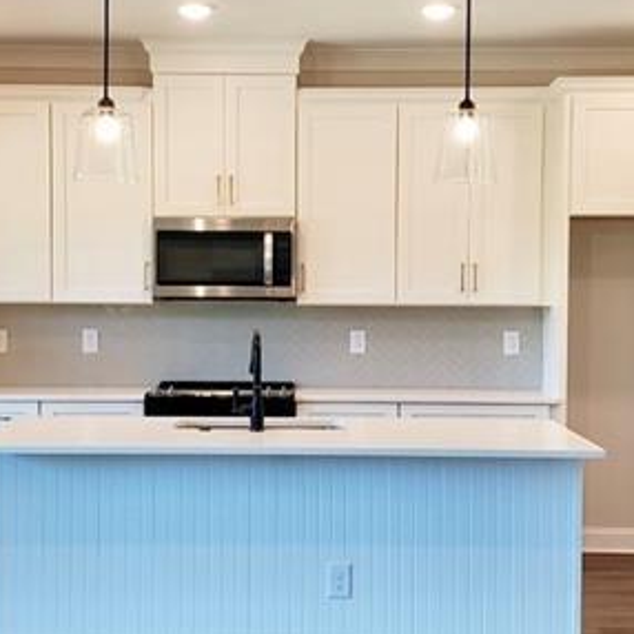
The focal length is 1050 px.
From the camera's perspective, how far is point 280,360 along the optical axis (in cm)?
589

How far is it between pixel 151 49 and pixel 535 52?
2.07 meters

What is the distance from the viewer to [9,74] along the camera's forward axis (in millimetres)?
5836

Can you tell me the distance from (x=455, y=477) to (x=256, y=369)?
32.9 inches

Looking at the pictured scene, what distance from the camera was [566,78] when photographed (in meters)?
5.35

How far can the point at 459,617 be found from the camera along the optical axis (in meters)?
3.87

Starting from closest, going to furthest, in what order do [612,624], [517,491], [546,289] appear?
[517,491]
[612,624]
[546,289]

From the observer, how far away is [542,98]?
219 inches

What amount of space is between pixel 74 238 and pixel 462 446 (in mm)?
2742

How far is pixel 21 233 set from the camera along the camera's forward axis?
18.2ft

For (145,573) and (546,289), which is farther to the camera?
(546,289)

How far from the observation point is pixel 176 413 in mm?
5309

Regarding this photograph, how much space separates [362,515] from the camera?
3.86 meters

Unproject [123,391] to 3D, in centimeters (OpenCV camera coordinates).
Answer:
(-106, 41, 570)

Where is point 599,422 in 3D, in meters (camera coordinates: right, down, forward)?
(1.56, 0.58, 5.84)

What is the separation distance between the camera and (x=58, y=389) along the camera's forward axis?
580 centimetres

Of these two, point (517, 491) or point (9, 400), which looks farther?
point (9, 400)

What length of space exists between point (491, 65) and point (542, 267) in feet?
3.78

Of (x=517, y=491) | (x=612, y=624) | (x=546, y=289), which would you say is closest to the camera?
(x=517, y=491)

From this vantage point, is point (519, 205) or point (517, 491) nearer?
point (517, 491)

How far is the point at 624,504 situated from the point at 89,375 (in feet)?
10.1

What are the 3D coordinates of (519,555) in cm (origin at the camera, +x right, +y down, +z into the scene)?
(74, 87, 385)

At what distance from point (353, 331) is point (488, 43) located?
172cm
